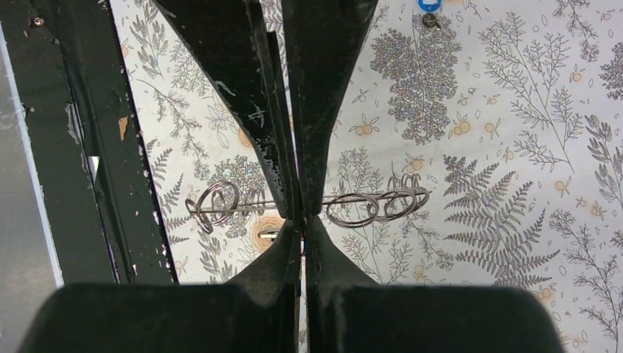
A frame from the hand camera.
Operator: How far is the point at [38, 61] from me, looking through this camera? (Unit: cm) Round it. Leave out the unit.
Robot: 38
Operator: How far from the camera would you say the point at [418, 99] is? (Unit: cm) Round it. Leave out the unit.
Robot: 36
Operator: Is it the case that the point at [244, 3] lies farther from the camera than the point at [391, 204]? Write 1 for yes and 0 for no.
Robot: 0
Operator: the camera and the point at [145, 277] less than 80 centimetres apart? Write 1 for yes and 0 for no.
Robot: 1
